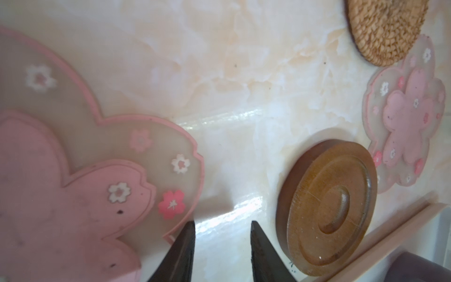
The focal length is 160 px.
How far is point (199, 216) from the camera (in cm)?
9.7
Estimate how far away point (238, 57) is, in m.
0.091
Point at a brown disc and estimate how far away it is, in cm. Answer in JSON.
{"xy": [326, 203], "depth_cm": 13.1}
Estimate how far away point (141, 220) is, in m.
0.085
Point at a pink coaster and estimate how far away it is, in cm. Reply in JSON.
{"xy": [404, 97], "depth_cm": 15.9}
